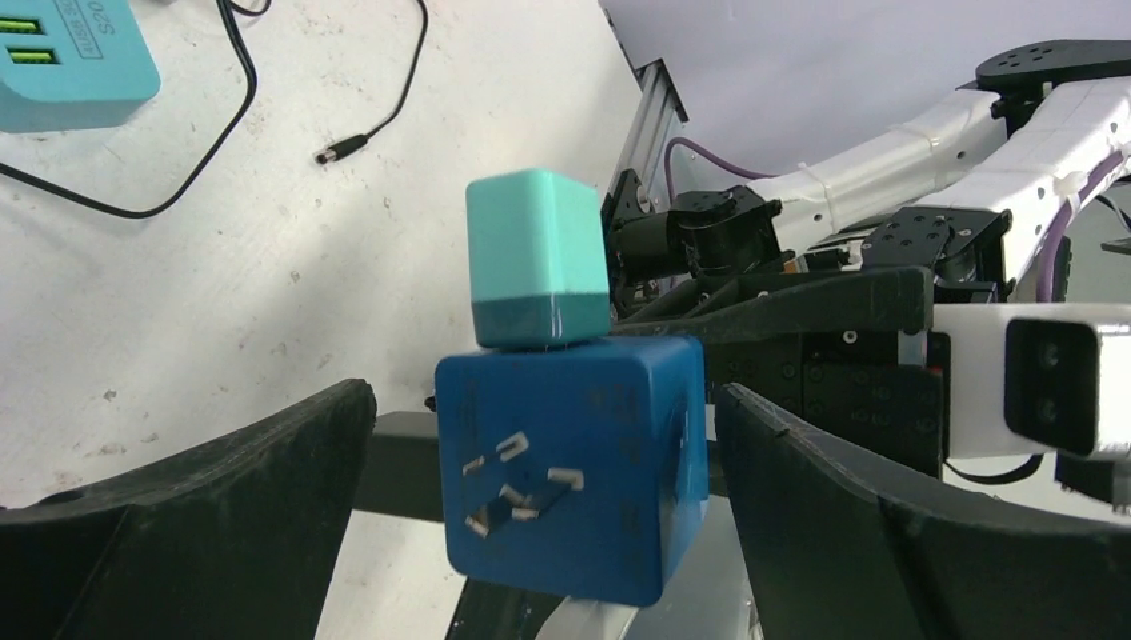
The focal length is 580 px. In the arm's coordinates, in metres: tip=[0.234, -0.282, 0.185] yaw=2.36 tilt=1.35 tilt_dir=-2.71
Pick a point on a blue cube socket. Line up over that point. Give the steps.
Blue cube socket: at (571, 423)
Going straight down, the gripper lands at: (542, 392)
Gap right in the image: about -0.007 m, after correcting for the viewing angle (in raw pixels, the point is right of the landing spot)
Gap up in the image: about -0.010 m
Image right, in the arm's axes = (cos(yaw), sin(yaw)) = (cos(2.36), sin(2.36)) = (-0.710, 0.704)
Image up, in the arm's axes = (-sin(yaw), cos(yaw)) = (-0.704, -0.710)
Move = gap right * image right + gap up * image up = -0.007 * (-0.710, 0.704) + (-0.010) * (-0.704, -0.710) = (0.012, 0.002) m
New position = tip + move = (0.234, -0.282) + (0.012, 0.002) = (0.246, -0.280) m
Distance to move = sqrt(0.012^2 + 0.002^2) = 0.012 m
Already lined up (within 0.02 m)? 0.012 < 0.02, so yes
